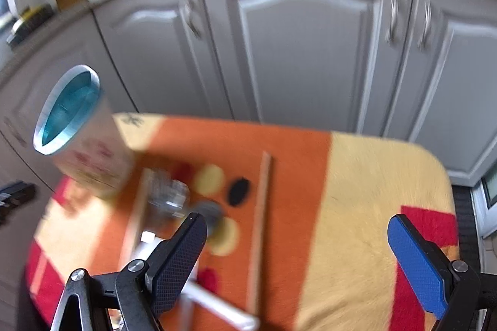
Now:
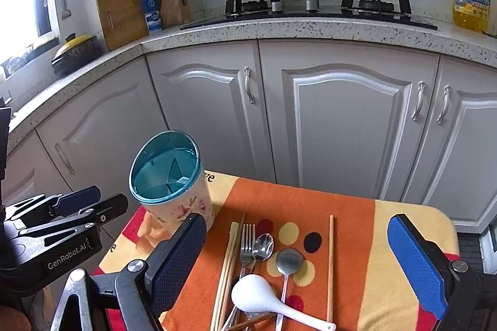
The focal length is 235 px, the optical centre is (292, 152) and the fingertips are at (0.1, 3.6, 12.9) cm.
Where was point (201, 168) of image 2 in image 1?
[99, 105]
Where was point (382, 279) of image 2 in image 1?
[335, 250]
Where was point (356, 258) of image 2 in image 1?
[297, 216]
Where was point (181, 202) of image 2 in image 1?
[74, 146]
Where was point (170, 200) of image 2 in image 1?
[65, 146]
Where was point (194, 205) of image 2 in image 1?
[92, 149]
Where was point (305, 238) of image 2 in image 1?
[230, 187]
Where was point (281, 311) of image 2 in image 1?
[185, 291]
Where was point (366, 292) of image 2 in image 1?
[311, 269]
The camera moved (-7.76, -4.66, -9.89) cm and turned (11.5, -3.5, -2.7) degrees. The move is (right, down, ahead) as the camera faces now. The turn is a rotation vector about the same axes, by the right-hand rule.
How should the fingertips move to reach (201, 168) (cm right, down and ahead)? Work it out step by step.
Same point in image 1: (99, 105)
Lens distortion: too large to triangulate
Depth by eye ≈ 31.2 cm
Right of the camera ≈ -12.9 cm
Down from the camera ≈ 2.3 cm
Offset = (right, down, depth) − fingertips = (-12.9, 2.3, 31.2) − (0.1, 3.6, 12.9) = (-13.0, -1.3, 18.3) cm
Between the fingers? no
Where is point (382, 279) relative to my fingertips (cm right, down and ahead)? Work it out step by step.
Same point in image 1: (335, 250)
Lens distortion: too large to triangulate
Depth by eye ≈ 27.8 cm
Right of the camera ≈ 12.5 cm
Down from the camera ≈ 17.9 cm
Offset = (right, down, depth) − fingertips = (12.5, 17.9, 27.8) − (0.1, 3.6, 12.9) = (12.4, 14.3, 14.9) cm
Between the fingers? no
